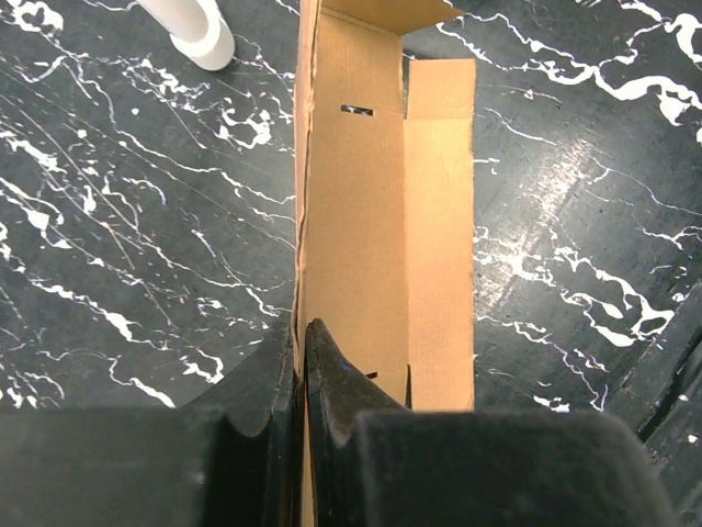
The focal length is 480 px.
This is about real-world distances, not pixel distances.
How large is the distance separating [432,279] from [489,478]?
31.2cm

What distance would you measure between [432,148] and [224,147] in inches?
6.03

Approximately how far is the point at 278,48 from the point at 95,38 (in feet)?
0.479

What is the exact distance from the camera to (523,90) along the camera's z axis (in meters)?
0.336

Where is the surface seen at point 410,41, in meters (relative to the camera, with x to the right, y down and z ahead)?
(0.041, -0.156, 0.338)

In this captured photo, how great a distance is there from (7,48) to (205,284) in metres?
0.251

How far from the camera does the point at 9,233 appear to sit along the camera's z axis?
1.214ft

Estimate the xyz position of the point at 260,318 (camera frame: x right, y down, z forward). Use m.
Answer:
(-0.070, 0.043, 0.362)

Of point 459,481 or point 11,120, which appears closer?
point 459,481

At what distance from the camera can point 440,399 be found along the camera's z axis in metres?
0.344

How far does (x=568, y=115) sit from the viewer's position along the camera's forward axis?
33.6 cm

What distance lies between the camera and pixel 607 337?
34.7 centimetres

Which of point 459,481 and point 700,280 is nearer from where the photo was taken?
point 459,481

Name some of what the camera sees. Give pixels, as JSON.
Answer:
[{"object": "box", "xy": [370, 209]}]

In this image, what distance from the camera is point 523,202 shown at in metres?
0.343

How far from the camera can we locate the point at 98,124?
35.7 centimetres

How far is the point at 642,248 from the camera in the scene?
0.341 m

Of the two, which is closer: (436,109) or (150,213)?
(436,109)
